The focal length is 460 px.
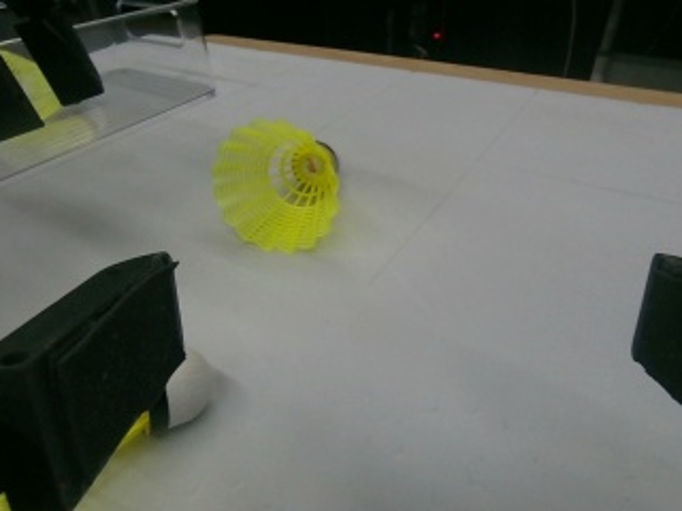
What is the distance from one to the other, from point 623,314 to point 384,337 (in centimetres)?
10.0

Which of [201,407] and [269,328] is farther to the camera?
[269,328]

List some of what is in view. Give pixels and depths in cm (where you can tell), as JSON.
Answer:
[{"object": "mid-table shuttlecock", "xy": [280, 186], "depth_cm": 23.7}, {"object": "tray", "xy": [109, 96]}]

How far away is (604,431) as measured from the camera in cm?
14.6

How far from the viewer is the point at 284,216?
0.233 meters

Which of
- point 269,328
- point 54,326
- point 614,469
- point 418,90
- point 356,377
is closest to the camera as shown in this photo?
point 54,326

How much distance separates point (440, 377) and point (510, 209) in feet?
0.397

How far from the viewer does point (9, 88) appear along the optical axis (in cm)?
16.3

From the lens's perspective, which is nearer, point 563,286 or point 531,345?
point 531,345

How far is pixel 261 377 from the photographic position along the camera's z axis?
0.173m

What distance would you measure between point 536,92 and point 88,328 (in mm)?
397

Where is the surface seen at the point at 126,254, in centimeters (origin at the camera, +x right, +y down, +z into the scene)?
(-10.7, -0.1, 24.0)

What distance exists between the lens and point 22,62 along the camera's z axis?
28.7 centimetres

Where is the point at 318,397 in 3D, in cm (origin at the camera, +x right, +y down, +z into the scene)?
(-0.8, 5.0, 16.5)

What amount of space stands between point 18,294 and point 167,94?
0.220 m

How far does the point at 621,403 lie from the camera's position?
15.3cm

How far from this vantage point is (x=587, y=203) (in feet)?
0.815

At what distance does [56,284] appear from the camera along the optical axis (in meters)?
0.224
